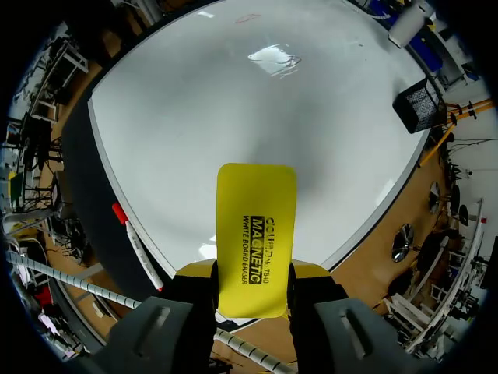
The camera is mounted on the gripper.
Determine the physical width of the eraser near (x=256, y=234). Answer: Approx. 4 cm
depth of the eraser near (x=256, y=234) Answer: Approx. 9 cm
